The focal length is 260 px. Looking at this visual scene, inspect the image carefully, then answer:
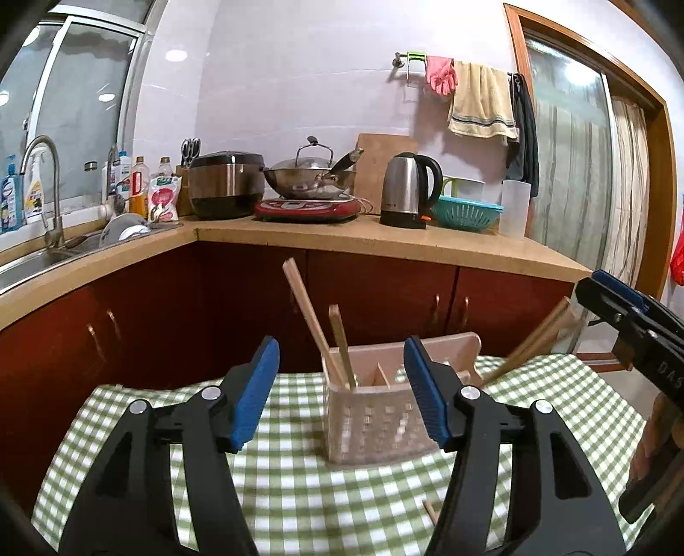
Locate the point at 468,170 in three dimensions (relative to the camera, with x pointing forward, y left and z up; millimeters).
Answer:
(974, -539, 456)

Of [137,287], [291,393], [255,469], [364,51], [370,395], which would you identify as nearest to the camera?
[370,395]

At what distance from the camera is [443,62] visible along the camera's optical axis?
754 mm

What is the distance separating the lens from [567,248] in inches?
45.42

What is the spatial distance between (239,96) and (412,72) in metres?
0.872

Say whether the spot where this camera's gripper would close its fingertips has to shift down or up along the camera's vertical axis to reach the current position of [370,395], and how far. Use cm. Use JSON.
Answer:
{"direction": "down", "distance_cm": 6.6}

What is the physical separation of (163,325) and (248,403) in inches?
27.14

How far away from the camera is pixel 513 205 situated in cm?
78.2

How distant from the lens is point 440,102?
90.4 centimetres

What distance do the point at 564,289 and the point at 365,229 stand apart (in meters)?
0.581

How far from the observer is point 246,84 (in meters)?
1.040

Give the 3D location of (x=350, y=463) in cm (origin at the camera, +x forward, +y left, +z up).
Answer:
(25.0, -1.0, -21.7)

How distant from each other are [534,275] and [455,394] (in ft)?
1.997

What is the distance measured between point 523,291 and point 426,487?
1.727 feet

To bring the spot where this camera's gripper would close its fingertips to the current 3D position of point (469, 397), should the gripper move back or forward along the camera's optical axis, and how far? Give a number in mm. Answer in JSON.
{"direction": "back", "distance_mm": 59}

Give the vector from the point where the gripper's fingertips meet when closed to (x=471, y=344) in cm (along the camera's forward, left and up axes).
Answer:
(15.4, -15.6, -4.8)

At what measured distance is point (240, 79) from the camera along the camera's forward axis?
3.398 feet

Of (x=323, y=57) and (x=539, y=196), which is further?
(x=539, y=196)

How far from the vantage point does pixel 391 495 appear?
8.46 inches

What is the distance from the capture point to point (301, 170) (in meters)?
0.745

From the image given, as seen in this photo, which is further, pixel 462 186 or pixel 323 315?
pixel 462 186

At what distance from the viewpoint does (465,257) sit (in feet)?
1.787

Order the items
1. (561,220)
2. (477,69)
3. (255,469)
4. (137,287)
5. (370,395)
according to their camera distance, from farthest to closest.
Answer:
1. (561,220)
2. (477,69)
3. (137,287)
4. (255,469)
5. (370,395)

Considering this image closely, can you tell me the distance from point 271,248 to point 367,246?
9.80 inches

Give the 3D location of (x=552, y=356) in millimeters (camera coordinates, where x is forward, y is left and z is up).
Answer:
(447, -489, -186)

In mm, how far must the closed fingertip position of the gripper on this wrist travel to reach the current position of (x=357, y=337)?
569

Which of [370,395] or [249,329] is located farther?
[249,329]
